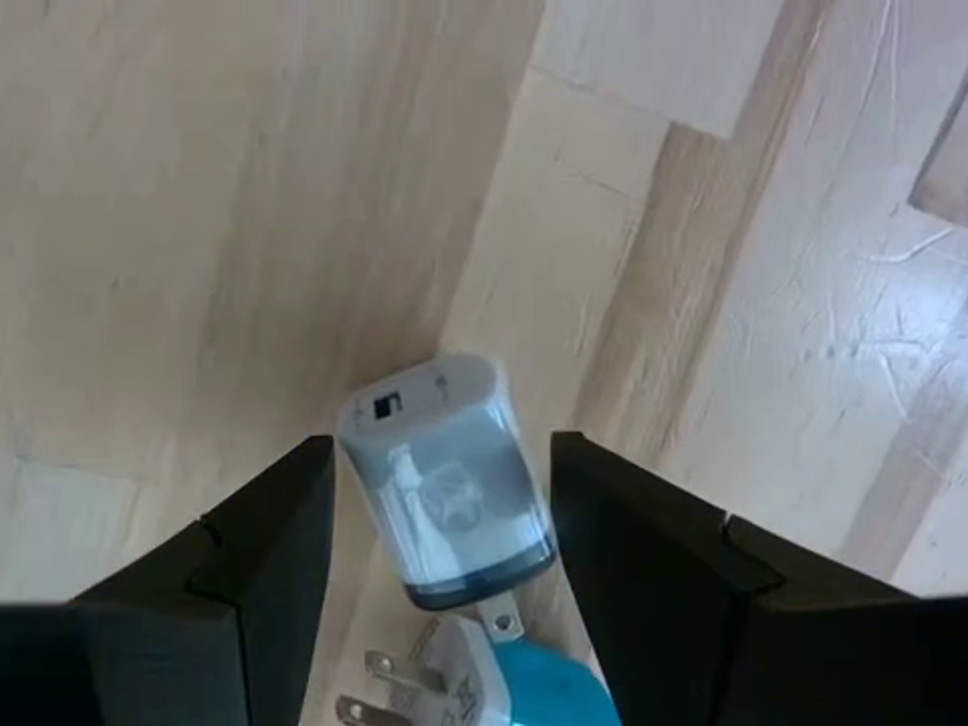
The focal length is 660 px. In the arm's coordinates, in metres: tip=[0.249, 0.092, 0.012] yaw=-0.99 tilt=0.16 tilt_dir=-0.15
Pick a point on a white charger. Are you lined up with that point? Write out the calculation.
White charger: at (434, 480)
Spot straight below the gripper: (457, 466)
Gap right in the image ≈ -0.004 m
Gap up in the image ≈ -0.002 m
Image right, in the arm's axes = (cos(yaw), sin(yaw)) = (cos(-0.99), sin(-0.99)) = (0.549, -0.836)
Image up, in the arm's axes = (-sin(yaw), cos(yaw)) = (0.836, 0.549)
Move = gap right × image right + gap up × image up = -0.004 × (0.549, -0.836) + (-0.002) × (0.836, 0.549) = (-0.004, 0.002) m
Goal = tip + move = (0.249, 0.092) + (-0.004, 0.002) = (0.245, 0.094) m
Distance to move = √((-0.004)² + 0.002²) = 0.004 m
Lined up (within 0.02 m)? 0.004 < 0.02, so yes
